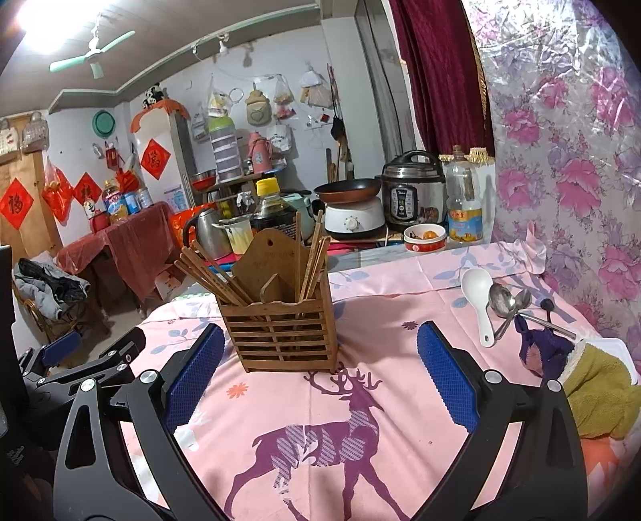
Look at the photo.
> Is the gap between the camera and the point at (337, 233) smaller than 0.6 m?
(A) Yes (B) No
B
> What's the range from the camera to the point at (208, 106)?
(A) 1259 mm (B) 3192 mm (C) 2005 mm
C
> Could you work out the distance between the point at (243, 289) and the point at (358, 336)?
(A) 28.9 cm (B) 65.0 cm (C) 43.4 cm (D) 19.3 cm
D
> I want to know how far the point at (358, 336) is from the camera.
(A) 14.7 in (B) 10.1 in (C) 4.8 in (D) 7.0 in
A
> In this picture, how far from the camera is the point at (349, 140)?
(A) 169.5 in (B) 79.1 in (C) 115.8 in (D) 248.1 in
B
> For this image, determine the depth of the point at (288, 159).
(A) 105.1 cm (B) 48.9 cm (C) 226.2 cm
C
